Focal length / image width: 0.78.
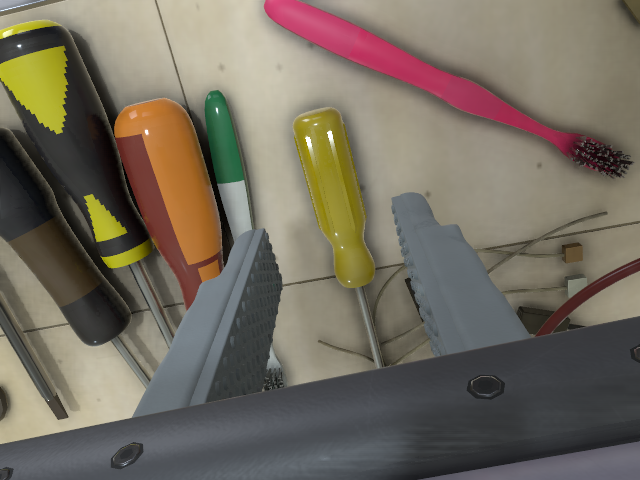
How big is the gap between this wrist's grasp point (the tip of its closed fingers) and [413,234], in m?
0.047

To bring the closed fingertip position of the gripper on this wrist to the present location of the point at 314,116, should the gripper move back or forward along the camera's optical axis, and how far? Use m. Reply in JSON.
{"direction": "forward", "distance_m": 0.040}

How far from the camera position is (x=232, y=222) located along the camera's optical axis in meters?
0.258

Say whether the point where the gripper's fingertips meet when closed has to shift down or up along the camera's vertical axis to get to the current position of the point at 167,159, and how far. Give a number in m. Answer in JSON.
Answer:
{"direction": "up", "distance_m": 0.036}

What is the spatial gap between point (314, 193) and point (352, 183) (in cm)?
1.9

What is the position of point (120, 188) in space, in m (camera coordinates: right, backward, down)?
(-0.095, -0.241, -0.024)

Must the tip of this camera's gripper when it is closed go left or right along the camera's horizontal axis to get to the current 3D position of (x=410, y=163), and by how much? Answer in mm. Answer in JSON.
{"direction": "right", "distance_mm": 40}

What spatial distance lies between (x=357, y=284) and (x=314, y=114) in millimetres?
87

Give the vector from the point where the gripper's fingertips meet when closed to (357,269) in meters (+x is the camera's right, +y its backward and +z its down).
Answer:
(0.013, -0.067, 0.014)

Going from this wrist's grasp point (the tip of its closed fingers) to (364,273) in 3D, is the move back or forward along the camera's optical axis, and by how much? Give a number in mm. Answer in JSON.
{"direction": "forward", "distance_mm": 69}

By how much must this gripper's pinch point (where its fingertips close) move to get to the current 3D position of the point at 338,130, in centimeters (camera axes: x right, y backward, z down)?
(0.3, -4.4, -5.0)

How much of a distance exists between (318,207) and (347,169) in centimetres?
2.3

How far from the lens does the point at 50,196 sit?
249mm

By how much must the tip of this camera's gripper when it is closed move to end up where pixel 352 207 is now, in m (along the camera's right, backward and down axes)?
(0.010, -0.055, -0.016)

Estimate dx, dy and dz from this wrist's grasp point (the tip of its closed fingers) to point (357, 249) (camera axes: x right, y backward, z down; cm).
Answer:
(1.3, -6.6, 0.4)

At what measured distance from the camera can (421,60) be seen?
230mm

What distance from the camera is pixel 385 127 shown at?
24.7cm

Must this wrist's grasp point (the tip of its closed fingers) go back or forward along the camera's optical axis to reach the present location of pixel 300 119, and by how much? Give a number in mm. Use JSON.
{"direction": "forward", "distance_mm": 43}

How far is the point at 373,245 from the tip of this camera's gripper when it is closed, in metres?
0.088

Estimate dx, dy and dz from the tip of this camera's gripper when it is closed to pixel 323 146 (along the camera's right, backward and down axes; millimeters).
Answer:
(-4, -43, -43)
